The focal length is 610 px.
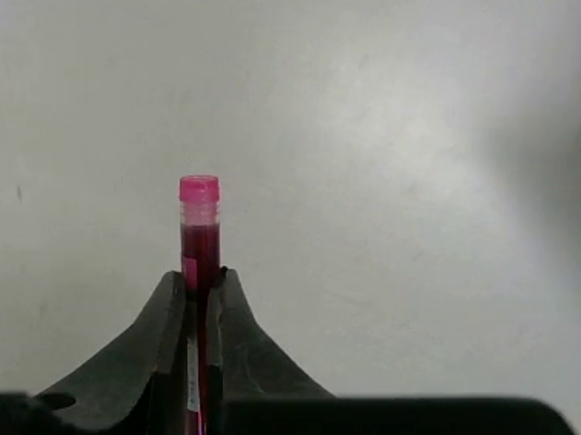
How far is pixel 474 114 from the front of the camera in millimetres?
271

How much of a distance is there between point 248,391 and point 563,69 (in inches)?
9.78

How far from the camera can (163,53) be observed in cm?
25.8

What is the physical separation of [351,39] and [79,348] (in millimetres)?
178

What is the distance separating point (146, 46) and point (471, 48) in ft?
0.46

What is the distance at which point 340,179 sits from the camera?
0.27m

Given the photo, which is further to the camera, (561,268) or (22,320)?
(561,268)

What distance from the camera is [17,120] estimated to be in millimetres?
252

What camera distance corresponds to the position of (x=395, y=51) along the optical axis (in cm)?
26.8

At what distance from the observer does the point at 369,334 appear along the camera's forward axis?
0.27m

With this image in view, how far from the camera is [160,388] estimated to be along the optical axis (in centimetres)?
7.8

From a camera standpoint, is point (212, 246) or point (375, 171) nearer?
point (212, 246)

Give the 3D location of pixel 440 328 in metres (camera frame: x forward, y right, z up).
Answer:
(0.268, 0.063, -0.047)

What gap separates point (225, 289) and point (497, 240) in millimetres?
177

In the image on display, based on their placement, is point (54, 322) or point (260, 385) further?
point (54, 322)

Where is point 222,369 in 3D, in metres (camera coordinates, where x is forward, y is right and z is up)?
(0.086, -0.010, -0.021)

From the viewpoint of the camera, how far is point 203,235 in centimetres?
14.2

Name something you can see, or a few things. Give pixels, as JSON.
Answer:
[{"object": "magenta pen", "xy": [202, 211]}]
